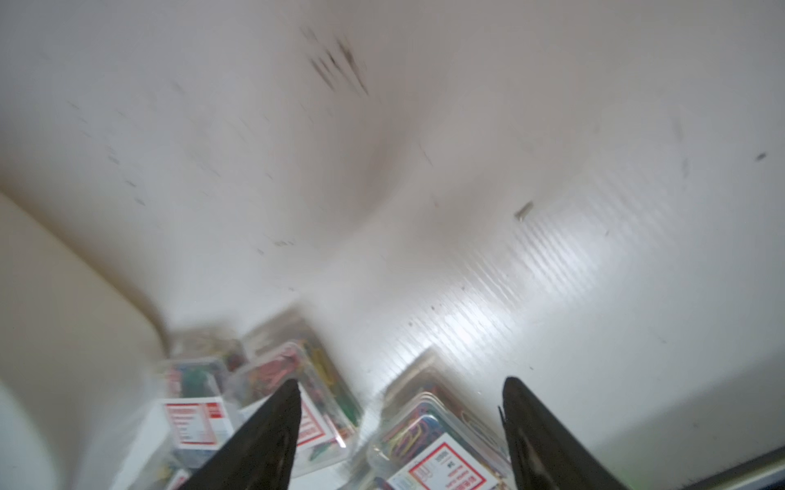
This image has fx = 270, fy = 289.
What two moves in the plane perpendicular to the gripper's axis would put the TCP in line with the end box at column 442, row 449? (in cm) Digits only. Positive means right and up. (2.4, -7.9)
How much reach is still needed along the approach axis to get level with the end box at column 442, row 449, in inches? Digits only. 1.1
